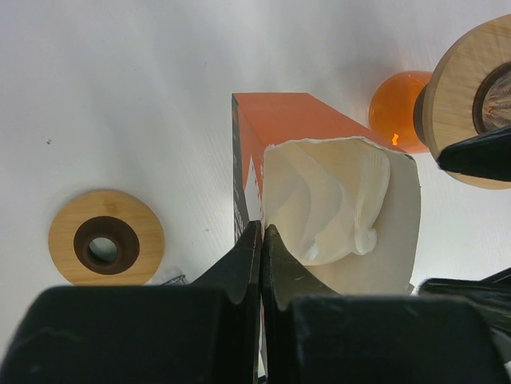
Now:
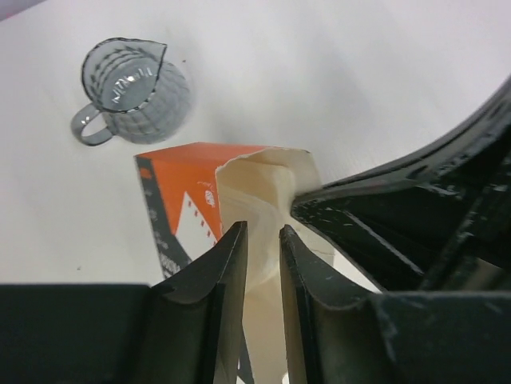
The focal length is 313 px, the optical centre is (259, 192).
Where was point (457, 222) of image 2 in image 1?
moved
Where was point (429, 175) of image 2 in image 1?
moved
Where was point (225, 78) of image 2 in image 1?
out of view
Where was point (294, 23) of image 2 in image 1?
out of view
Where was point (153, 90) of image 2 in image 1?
out of view
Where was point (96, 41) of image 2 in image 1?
out of view
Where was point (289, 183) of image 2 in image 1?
moved
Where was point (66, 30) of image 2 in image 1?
out of view
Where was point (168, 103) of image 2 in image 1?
out of view
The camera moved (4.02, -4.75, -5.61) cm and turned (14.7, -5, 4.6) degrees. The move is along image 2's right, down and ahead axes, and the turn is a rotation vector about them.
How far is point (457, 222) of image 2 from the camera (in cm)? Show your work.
In image 1: it moved, so can't triangulate
Estimated depth ≈ 11.7 cm
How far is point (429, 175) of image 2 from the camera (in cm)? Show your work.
In image 1: it moved, so can't triangulate
Estimated depth ≈ 11.2 cm
